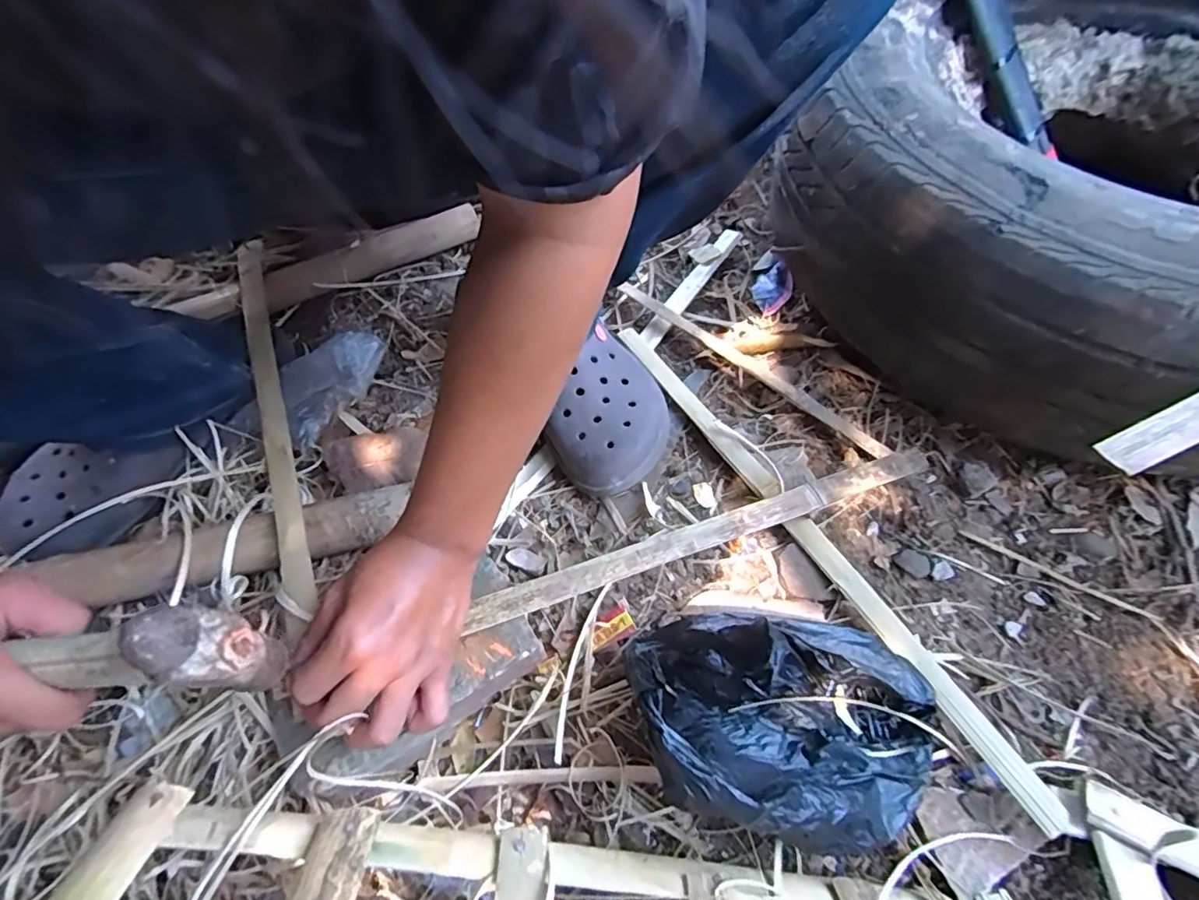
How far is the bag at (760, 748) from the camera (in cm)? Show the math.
Endpoints: (634, 697), (935, 697)
Real span ≈ 18.8 cm
Span in the image = 935 - 634 = 301 px
Focal length ≈ 580 px
Distance = focal length · real span / span in the image = 580 · 18.8 / 301 = 36.2 cm
